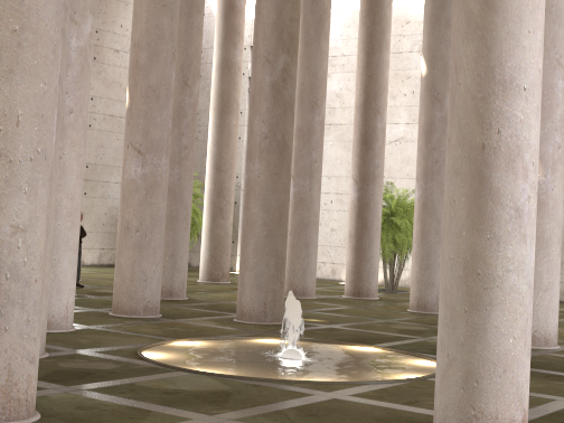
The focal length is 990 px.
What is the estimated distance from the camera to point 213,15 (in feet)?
109

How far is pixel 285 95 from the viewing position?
1685 centimetres

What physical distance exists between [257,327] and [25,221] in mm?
8440

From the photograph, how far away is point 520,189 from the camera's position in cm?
822

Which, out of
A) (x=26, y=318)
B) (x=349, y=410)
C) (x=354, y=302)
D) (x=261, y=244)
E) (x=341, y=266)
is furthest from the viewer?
(x=341, y=266)

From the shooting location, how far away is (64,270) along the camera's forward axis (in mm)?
14343

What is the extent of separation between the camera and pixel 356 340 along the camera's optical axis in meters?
15.1

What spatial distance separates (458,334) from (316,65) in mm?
15120

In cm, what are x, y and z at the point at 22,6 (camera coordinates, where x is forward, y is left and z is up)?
(809, 210, 167)

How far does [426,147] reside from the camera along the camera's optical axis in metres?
20.6

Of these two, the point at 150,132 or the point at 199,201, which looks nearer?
the point at 150,132

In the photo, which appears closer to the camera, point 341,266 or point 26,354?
point 26,354

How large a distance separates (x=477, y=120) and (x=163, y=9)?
974 cm

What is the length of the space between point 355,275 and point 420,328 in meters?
6.22

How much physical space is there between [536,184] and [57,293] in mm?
8073

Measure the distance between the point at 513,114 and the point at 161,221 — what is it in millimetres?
9713

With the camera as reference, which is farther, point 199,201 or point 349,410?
point 199,201

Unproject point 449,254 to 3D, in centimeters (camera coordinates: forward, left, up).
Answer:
(841, -142, -37)

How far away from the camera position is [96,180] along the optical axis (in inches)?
1233

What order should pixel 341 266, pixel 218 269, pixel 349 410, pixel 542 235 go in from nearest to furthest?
pixel 349 410
pixel 542 235
pixel 218 269
pixel 341 266

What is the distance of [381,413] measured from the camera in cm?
939

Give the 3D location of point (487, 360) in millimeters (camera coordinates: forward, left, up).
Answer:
(8168, -1689, -1225)

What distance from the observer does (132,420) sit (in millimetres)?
8560
